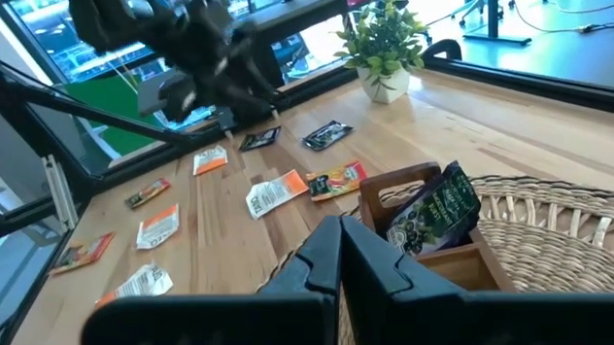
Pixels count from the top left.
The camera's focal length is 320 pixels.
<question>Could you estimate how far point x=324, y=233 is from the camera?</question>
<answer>Around 8.8 cm.</answer>
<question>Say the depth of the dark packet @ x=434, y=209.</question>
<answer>Around 23.4 cm.</answer>
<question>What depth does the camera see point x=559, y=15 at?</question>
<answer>Around 282.1 cm.</answer>
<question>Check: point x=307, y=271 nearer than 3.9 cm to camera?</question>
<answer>No.</answer>
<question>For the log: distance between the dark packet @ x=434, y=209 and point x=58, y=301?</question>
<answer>Around 45.3 cm.</answer>
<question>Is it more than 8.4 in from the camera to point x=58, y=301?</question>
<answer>Yes.</answer>
